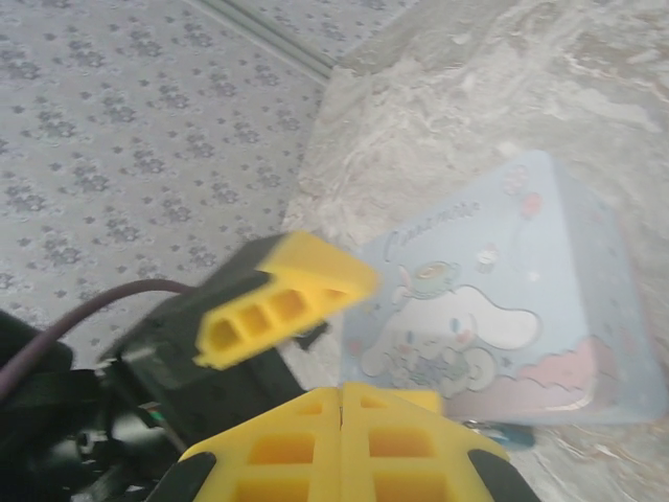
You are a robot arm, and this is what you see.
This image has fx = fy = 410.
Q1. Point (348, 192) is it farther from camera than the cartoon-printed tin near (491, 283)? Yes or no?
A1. Yes

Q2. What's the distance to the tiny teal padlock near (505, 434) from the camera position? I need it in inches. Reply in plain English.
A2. Roughly 9.0 inches.

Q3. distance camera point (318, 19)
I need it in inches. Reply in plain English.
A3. Estimated at 26.7 inches.

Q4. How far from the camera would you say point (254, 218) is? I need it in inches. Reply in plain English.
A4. Around 29.1 inches.

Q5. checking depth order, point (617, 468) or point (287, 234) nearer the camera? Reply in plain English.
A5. Point (287, 234) is closest.

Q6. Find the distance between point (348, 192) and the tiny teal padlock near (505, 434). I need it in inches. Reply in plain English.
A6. It comes to 14.2 inches.

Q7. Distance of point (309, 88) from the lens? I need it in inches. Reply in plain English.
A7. About 31.0 inches.

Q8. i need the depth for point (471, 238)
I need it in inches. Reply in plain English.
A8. Around 8.9 inches.

